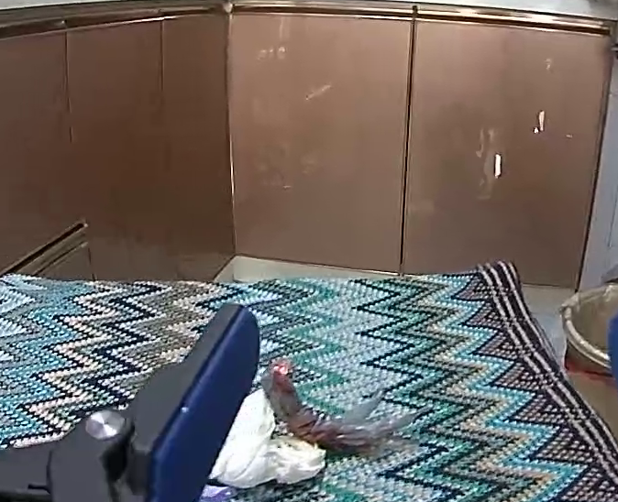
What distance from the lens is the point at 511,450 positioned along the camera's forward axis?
0.371 m

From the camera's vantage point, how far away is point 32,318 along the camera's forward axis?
51.7cm

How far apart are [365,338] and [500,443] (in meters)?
0.170

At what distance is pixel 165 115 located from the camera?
1.075 meters

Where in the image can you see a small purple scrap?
[217, 494]

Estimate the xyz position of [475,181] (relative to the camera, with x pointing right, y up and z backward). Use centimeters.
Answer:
(38.5, 15.8, -126.1)

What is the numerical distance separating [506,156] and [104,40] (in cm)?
89.0

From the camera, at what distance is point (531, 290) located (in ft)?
4.377

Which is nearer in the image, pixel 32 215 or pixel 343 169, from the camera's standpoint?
pixel 32 215

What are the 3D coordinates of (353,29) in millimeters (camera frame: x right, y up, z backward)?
(89, 492, -1190)

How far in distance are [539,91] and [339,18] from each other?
0.481m

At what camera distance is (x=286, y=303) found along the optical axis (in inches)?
22.22

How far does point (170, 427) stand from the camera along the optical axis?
8.2cm

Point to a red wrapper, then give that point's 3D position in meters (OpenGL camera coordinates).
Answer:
[318,421], at (0.003, -0.118, -0.377)

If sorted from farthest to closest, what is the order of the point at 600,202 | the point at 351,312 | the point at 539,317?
1. the point at 539,317
2. the point at 600,202
3. the point at 351,312

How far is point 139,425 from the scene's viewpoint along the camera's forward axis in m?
0.083

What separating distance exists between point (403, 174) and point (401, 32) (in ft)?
1.088

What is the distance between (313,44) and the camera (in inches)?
48.42

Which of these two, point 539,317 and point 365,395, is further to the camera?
point 539,317

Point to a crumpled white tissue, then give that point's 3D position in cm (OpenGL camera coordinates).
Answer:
(263, 452), at (-3.3, -12.8, -34.5)
